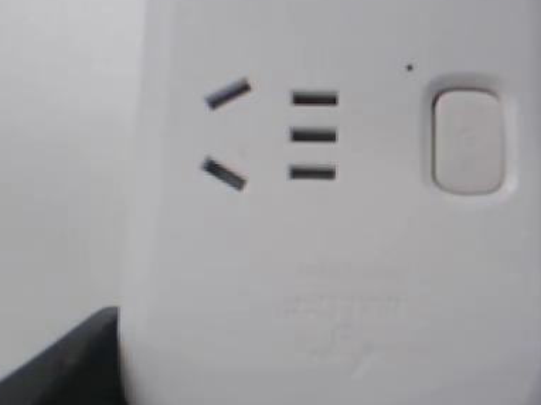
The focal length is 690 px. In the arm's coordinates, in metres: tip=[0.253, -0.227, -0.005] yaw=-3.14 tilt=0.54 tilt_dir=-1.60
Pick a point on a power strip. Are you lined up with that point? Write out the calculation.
Power strip: at (347, 292)
Going straight down, the gripper lands at: (347, 382)
Offset right in the image ~ 0.000 m
Offset up in the image ~ 0.014 m
Image right, in the arm's axes = (cos(yaw), sin(yaw)) = (cos(-3.14), sin(-3.14)) = (-1.000, -0.002)
Image up, in the arm's axes = (-sin(yaw), cos(yaw)) = (0.002, -1.000)
Move = offset right * image right + offset up * image up = 0.000 * (-1.000, -0.002) + 0.014 * (0.002, -1.000) = (0.000, -0.014) m
New position = tip + move = (0.253, -0.227) + (0.000, -0.014) = (0.253, -0.241) m
Distance to move = sqrt(0.000**2 + (-0.014)**2) = 0.014 m
Lined up (within 0.02 m)? 0.014 < 0.02, so yes
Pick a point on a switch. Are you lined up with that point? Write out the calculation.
Switch: at (470, 142)
Going straight down, the gripper lands at: (347, 382)
Offset right in the image ~ 0.019 m
Offset up in the image ~ 0.038 m
Image right, in the arm's axes = (cos(yaw), sin(yaw)) = (cos(-3.14), sin(-3.14)) = (-1.000, -0.002)
Image up, in the arm's axes = (-sin(yaw), cos(yaw)) = (0.002, -1.000)
Move = offset right * image right + offset up * image up = 0.019 * (-1.000, -0.002) + 0.038 * (0.002, -1.000) = (-0.019, -0.038) m
New position = tip + move = (0.253, -0.227) + (-0.019, -0.038) = (0.234, -0.265) m
Distance to move = sqrt((-0.019)**2 + (-0.038)**2) = 0.042 m
Lined up (within 0.02 m)? 0.042 >= 0.02, so no
